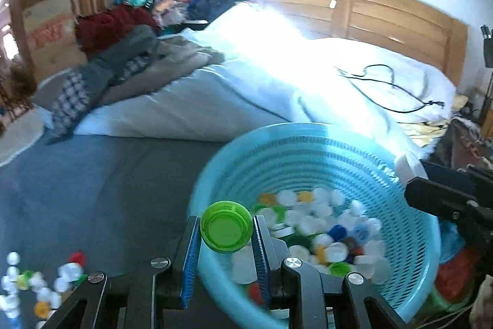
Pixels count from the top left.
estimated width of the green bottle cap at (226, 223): 1.1 inches
